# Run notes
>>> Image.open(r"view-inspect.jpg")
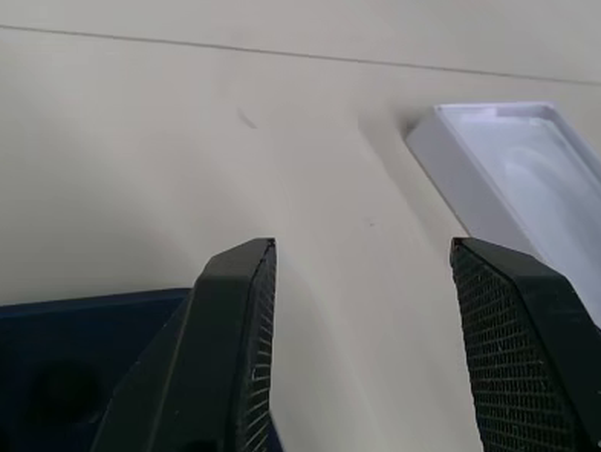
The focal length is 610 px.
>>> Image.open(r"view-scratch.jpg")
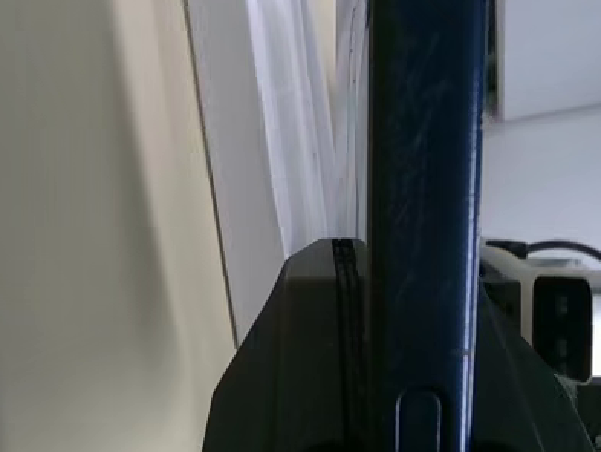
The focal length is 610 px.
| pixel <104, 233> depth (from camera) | 151mm |
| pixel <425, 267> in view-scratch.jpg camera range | 58mm |
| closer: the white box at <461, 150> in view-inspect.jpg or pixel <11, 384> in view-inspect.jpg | pixel <11, 384> in view-inspect.jpg |
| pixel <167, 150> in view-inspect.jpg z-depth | 184mm |
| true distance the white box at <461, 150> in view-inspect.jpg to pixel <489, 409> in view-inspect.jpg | 153mm |
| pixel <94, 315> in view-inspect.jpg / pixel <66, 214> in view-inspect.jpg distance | 35mm |
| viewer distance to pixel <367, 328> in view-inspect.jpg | 177mm |
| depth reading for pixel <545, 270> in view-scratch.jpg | 257mm |
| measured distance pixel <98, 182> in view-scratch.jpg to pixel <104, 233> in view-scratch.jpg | 13mm |
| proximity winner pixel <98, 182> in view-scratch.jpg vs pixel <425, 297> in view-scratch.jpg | pixel <425, 297> in view-scratch.jpg |
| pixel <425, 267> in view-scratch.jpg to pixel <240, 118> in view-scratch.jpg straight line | 158mm |
